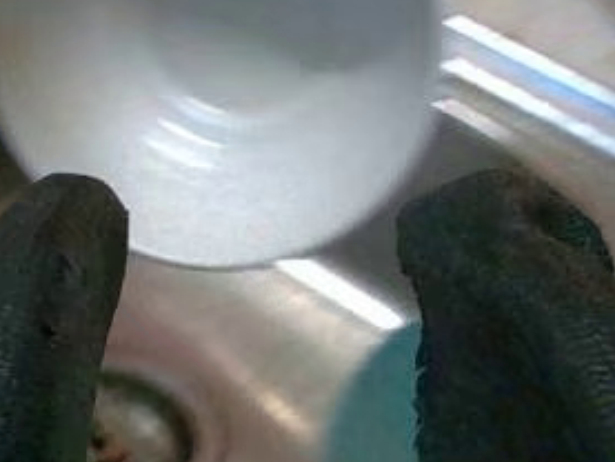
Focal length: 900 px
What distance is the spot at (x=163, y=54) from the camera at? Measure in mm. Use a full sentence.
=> From the lens, the spot at (x=163, y=54) is about 332 mm away.
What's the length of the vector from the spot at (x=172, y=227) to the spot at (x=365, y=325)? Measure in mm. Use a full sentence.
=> Measured in 3D, the distance from the spot at (x=172, y=227) to the spot at (x=365, y=325) is 277 mm.
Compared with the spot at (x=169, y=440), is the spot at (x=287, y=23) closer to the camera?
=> yes
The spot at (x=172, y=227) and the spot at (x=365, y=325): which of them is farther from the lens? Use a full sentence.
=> Depth comparison of the spot at (x=172, y=227) and the spot at (x=365, y=325): the farther is the spot at (x=365, y=325).
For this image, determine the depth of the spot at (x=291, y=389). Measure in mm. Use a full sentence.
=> In camera coordinates, the spot at (x=291, y=389) has a depth of 524 mm.
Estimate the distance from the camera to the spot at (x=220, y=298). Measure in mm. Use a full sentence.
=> The estimated depth of the spot at (x=220, y=298) from the camera is 553 mm.
